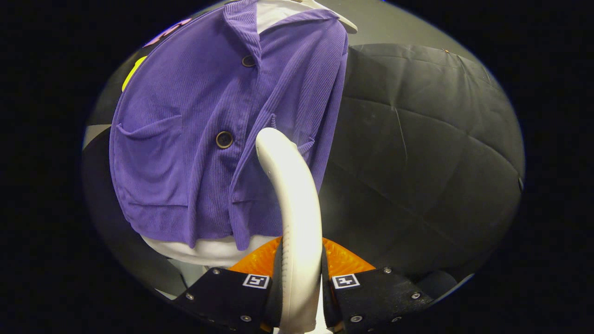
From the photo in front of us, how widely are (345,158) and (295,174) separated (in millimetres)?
507

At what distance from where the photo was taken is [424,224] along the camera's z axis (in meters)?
0.336

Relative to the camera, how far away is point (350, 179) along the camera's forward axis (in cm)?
56.9

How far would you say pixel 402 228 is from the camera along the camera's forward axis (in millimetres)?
396

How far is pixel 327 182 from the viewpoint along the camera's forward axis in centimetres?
64.6

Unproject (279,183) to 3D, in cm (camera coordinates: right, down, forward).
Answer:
(-1.8, 0.9, 12.1)

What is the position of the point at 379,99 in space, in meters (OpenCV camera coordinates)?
(0.310, -0.334, 0.478)

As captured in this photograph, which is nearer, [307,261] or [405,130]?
[307,261]

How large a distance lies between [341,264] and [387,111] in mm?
577

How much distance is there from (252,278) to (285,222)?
57 mm

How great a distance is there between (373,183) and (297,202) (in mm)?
458

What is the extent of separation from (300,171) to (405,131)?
18.55 inches

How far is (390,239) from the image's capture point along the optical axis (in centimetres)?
42.1

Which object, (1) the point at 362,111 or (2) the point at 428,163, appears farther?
(1) the point at 362,111

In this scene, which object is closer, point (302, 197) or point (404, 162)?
point (302, 197)

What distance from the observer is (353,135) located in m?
0.567

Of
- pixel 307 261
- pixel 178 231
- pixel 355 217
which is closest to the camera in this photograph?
pixel 307 261

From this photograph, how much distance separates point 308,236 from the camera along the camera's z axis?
0.338ft

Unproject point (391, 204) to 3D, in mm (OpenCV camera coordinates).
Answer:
(300, 121, 432)

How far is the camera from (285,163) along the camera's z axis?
0.122m

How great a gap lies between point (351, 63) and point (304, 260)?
90.6 cm

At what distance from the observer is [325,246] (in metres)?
0.112

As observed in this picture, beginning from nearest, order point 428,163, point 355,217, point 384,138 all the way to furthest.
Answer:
point 428,163 → point 384,138 → point 355,217
